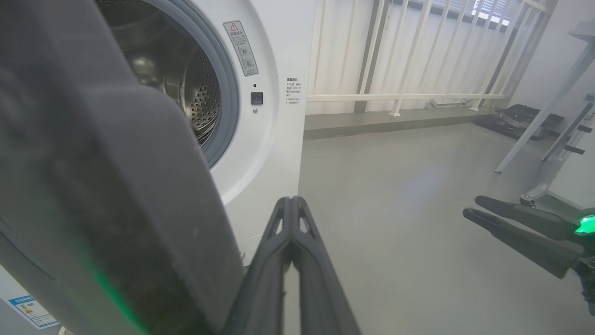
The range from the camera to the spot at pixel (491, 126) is 175 cm.
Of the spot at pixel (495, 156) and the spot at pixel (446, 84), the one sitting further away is the spot at pixel (446, 84).
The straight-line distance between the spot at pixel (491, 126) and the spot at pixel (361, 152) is 124 cm.
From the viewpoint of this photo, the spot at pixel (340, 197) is 94 cm away.
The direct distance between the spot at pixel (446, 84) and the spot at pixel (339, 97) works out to 80 cm.
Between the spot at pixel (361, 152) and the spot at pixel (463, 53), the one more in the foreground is the spot at pixel (361, 152).
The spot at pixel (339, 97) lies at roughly 149 cm from the camera.
